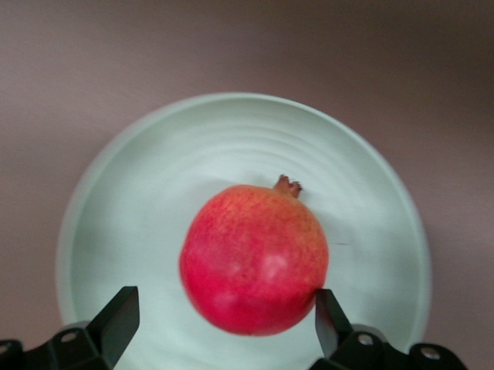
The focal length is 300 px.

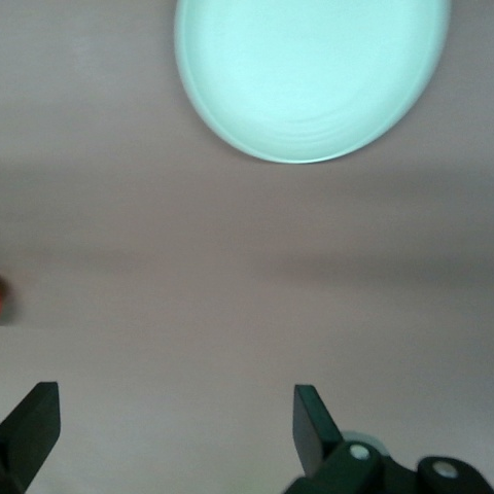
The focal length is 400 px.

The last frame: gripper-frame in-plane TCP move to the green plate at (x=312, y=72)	4.5 inches to the right; 7.9 inches up
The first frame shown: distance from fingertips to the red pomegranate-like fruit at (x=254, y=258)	1.6 inches
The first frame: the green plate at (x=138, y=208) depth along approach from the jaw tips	1.9 inches
